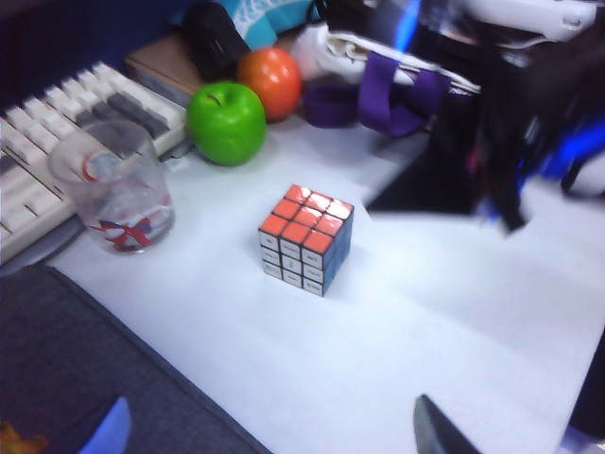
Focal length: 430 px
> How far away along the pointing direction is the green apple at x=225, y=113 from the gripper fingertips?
35.7 cm.
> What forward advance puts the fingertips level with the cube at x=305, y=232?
22.1 cm.
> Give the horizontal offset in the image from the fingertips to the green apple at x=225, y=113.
Left by 7.7 cm.
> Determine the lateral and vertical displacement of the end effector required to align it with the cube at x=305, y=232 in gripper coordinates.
Right by 0.3 cm; down by 8.2 cm.
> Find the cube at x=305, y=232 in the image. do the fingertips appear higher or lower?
Lower.
